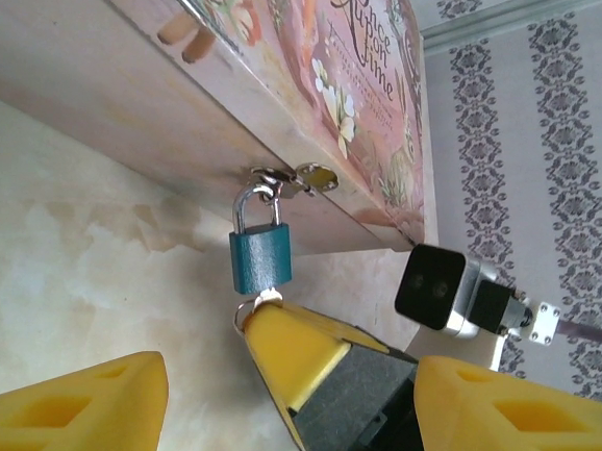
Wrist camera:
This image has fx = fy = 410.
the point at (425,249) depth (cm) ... 22.3
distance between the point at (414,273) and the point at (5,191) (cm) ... 18.8
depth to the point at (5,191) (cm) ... 12.8
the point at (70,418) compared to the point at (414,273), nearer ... point at (70,418)
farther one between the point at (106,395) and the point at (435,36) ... point at (435,36)
